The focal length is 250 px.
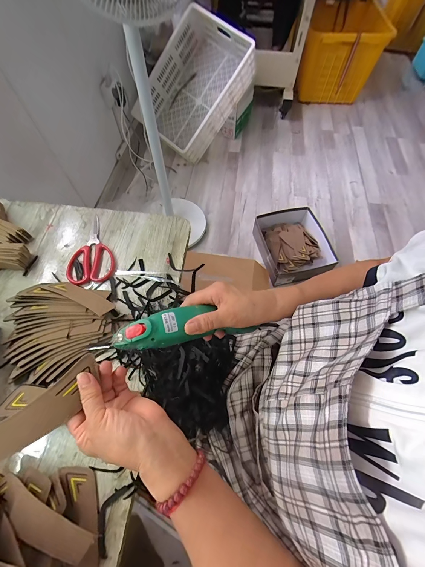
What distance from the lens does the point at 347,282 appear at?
1.164 ft

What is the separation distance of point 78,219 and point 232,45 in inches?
57.88

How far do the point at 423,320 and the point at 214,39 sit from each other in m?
1.935

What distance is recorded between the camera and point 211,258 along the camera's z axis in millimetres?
1081

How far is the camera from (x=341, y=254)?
1201 mm

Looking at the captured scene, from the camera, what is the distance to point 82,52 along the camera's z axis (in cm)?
111.2

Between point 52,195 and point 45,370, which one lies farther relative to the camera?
point 52,195

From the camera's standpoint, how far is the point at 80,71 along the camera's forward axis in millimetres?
1171

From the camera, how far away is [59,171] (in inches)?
41.64

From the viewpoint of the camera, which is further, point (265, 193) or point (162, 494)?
point (265, 193)

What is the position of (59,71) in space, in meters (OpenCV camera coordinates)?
(-0.710, -0.987, 1.143)

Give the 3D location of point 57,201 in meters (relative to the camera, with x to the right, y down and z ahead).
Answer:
(-0.701, -0.371, 1.113)

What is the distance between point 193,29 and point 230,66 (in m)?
0.286

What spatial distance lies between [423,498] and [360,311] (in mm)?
141

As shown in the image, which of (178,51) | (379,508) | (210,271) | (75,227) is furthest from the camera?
(178,51)

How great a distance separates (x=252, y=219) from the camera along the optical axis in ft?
4.316

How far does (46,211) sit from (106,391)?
1.768ft

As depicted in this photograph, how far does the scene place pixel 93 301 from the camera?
18.54 inches

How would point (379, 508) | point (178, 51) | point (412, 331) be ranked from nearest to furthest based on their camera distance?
point (379, 508)
point (412, 331)
point (178, 51)

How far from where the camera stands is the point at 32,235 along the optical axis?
597 mm

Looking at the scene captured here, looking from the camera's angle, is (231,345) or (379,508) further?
(231,345)

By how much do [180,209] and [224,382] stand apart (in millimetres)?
1113

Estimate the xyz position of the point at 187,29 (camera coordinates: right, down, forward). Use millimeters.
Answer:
(-146, -1495, 1451)
